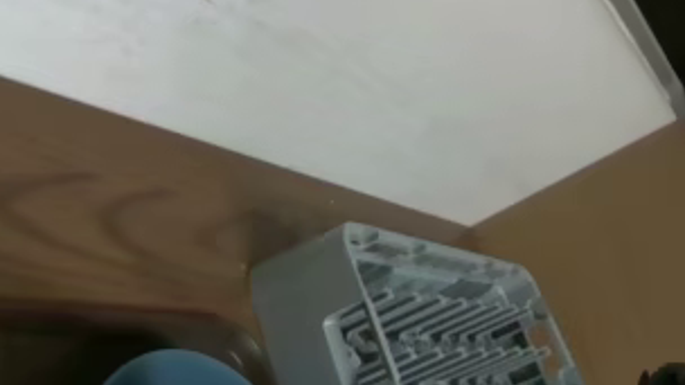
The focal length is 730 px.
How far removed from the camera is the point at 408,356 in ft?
2.394

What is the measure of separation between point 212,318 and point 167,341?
5.4cm

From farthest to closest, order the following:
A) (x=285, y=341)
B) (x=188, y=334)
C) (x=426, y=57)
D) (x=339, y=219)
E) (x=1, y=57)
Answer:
(x=339, y=219), (x=426, y=57), (x=285, y=341), (x=188, y=334), (x=1, y=57)

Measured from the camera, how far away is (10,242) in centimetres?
44.7

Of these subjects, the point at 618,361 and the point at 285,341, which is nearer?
the point at 285,341

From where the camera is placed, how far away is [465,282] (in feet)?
2.841

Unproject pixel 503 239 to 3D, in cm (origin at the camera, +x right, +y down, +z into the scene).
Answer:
(25.7, 7.5, 121.0)

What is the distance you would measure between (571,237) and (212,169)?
67.1cm

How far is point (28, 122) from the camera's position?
1.669ft

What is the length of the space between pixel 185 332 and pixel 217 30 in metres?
0.227

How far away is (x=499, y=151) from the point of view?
986mm

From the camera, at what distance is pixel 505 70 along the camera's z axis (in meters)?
0.785

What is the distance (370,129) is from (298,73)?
167 millimetres

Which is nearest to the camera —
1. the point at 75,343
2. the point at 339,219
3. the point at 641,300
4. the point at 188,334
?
the point at 75,343

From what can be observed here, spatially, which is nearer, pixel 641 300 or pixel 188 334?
pixel 188 334

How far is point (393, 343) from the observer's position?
2.421 ft

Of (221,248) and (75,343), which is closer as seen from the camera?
(75,343)

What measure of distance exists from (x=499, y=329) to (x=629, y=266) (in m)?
0.288

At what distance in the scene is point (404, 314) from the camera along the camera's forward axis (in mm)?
771

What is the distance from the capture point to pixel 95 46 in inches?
20.32

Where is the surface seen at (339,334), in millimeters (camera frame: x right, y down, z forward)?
(-4, 112, 590)

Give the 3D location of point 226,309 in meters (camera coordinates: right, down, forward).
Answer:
(-0.096, 0.095, 0.600)
